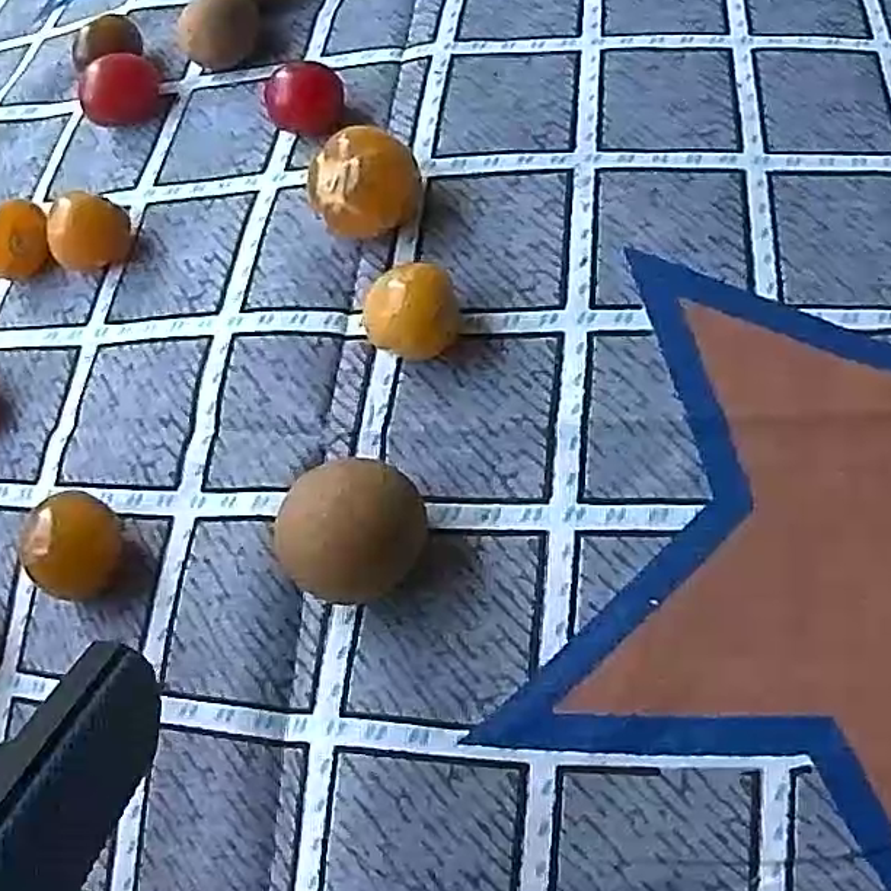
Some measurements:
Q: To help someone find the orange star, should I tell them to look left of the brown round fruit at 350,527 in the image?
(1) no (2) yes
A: (1)
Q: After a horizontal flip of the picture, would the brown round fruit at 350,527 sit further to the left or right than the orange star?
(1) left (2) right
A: (2)
